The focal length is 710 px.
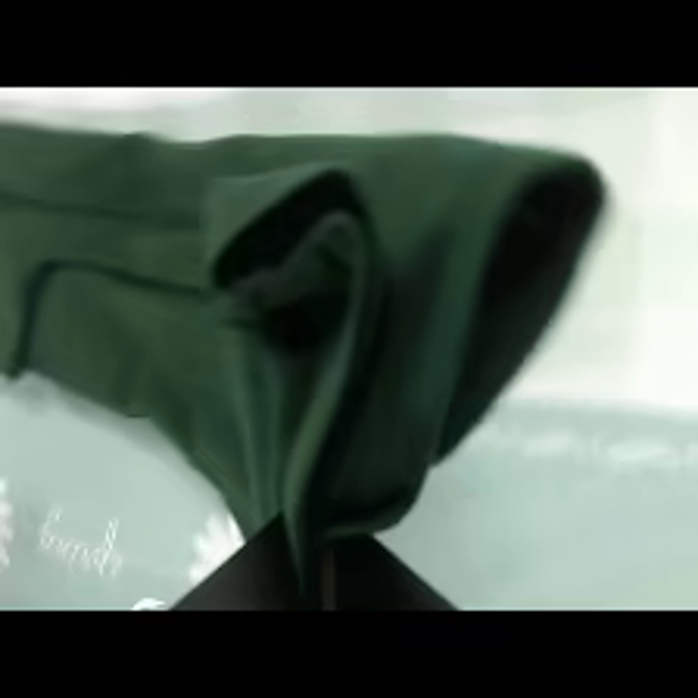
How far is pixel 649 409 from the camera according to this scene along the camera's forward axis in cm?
28.5

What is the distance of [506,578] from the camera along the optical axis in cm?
33.2

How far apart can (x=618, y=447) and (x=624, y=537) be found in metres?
0.04

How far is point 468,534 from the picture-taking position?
340 mm

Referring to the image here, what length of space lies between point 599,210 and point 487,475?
124 millimetres

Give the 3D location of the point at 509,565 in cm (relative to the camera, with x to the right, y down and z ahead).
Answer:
(9.5, 8.2, 33.1)

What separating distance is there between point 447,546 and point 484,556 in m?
0.02

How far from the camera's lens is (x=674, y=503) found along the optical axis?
28.6 centimetres

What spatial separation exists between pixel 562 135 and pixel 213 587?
0.23 m

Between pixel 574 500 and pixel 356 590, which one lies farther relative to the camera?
pixel 574 500

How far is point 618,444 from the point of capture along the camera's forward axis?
29.4 centimetres

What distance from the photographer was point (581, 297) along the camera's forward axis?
293 millimetres

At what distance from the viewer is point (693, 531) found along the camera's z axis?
11.23 inches

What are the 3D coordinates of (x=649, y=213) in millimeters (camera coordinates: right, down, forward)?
(132, -67, 274)

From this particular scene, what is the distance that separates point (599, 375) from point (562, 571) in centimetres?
9.0

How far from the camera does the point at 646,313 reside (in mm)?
280

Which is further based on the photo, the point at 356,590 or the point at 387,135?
the point at 387,135

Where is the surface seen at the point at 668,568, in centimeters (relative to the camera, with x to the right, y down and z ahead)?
(14.9, 7.4, 29.3)

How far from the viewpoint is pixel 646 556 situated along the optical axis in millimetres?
297

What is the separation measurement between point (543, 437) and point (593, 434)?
0.02 m

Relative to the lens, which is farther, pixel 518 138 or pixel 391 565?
pixel 518 138
